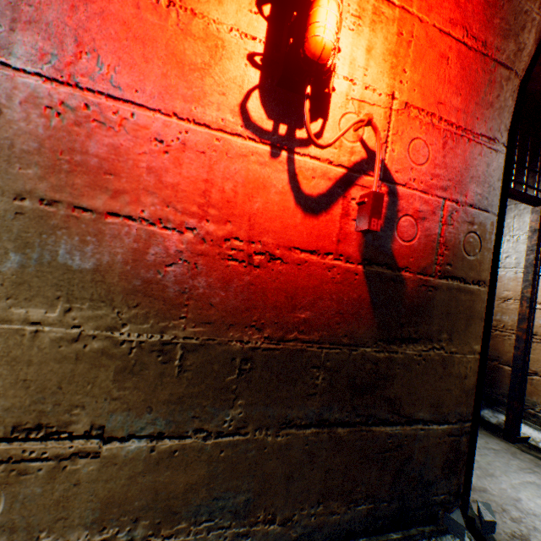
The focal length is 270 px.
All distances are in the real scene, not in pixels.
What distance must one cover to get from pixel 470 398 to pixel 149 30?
1.90m

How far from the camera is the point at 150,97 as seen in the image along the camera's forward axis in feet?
2.66

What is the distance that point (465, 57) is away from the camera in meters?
1.18

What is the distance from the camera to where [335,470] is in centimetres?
104

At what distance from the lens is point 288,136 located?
95 centimetres

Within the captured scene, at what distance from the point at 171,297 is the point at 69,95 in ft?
2.06

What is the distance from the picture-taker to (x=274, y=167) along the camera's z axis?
36.8 inches

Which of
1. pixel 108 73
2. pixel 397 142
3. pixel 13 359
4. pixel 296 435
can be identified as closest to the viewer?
pixel 13 359

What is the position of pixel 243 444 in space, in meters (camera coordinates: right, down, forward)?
(-0.09, 0.59, 0.92)

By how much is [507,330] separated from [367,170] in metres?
2.84

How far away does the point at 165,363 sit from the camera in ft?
2.76

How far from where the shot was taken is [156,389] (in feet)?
2.74

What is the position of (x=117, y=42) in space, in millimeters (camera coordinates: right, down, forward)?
(-441, -658, 781)

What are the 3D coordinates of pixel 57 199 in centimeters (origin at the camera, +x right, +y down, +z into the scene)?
(-59, -19, 75)

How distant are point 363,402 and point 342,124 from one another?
108 cm

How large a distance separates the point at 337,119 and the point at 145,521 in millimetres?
1487

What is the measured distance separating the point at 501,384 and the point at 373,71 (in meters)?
3.21

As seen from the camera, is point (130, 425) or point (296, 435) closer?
point (130, 425)

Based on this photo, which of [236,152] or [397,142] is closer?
[236,152]

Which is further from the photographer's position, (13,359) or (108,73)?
(108,73)

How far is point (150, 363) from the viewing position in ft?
2.71

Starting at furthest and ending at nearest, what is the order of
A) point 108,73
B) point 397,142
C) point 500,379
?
point 500,379 → point 397,142 → point 108,73

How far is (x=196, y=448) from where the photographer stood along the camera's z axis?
2.87 ft
